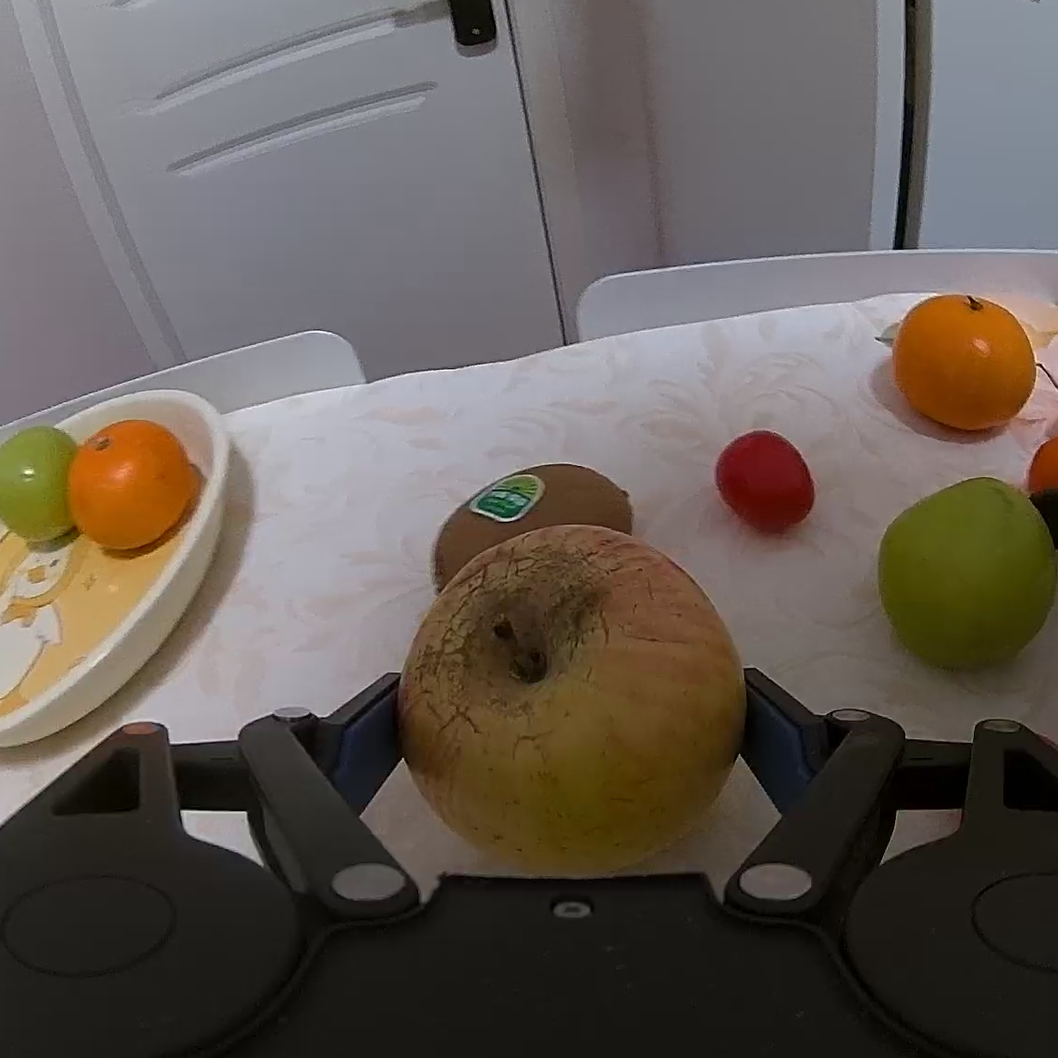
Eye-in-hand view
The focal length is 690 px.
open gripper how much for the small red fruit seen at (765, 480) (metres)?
0.030 metres.

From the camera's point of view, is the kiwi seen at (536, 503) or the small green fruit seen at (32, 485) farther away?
The small green fruit.

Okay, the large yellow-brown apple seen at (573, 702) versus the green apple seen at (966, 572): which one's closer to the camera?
The large yellow-brown apple.

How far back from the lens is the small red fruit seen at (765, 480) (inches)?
8.4 inches.

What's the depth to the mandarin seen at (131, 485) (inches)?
9.1 inches.

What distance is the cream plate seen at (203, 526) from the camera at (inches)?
8.5 inches.

